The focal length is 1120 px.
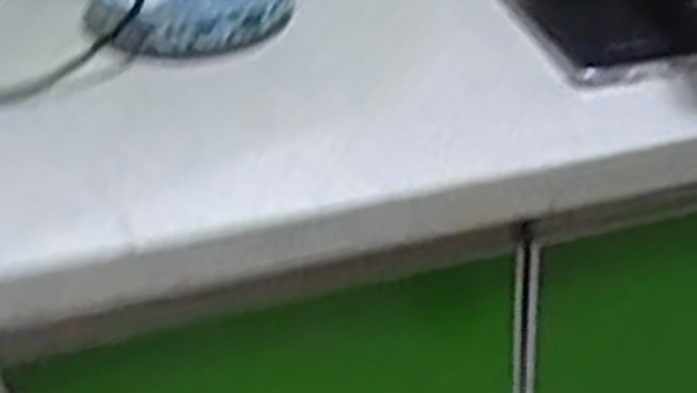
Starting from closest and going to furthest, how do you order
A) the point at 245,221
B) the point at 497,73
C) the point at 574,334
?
1. the point at 245,221
2. the point at 497,73
3. the point at 574,334

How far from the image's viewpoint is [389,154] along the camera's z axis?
826 millimetres

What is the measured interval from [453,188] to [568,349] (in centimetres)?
40.0

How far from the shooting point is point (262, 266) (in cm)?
79.7

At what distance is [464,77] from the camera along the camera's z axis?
0.92 metres

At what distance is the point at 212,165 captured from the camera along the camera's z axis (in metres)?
0.81

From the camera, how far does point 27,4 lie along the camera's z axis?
3.642 feet

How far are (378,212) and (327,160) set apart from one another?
59 millimetres

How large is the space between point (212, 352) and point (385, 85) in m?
0.47

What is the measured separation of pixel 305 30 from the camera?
41.20 inches

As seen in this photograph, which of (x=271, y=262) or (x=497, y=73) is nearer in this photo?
(x=271, y=262)

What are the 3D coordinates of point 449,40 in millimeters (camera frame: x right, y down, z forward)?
(89, -138, 996)

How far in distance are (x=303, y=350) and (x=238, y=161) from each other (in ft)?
1.67

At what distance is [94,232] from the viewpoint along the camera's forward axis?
2.503ft

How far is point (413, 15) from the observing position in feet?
3.47

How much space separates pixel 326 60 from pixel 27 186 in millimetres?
284

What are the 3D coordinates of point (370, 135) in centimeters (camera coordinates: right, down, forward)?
(1.7, -4.6, 85.4)

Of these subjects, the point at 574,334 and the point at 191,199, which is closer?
the point at 191,199

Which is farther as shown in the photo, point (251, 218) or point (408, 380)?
point (408, 380)

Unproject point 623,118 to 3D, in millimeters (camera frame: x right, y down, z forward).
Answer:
(210, -60, 846)

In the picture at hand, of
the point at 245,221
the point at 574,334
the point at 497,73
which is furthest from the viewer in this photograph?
the point at 574,334

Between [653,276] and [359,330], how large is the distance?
0.36 m

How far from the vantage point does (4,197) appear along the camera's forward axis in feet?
2.64
